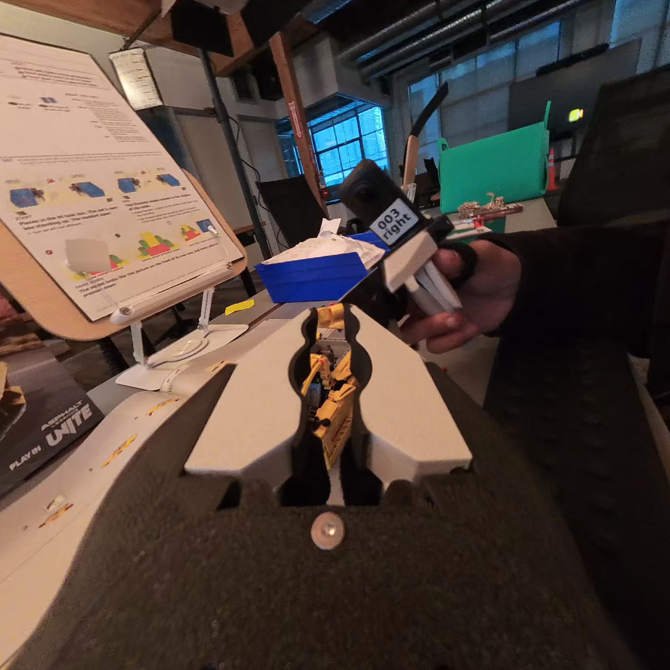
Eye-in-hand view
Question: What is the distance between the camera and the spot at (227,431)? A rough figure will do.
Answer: 7 centimetres

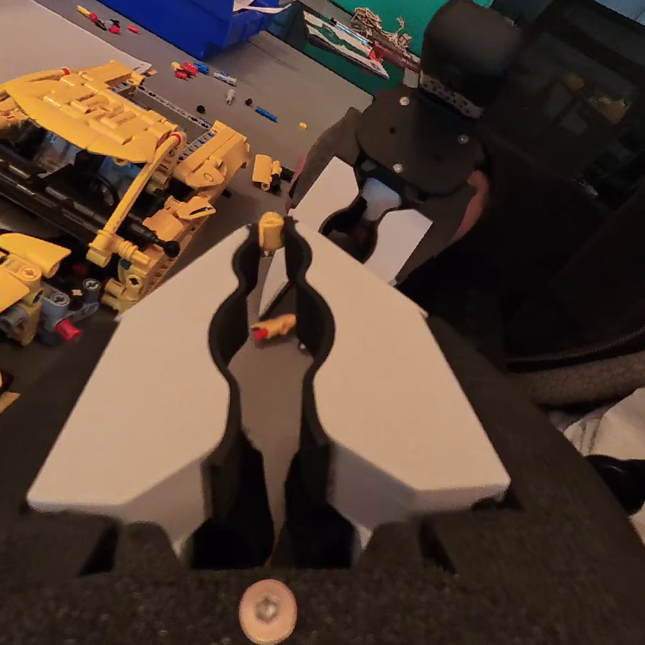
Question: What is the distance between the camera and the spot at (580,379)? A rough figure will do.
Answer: 37 centimetres

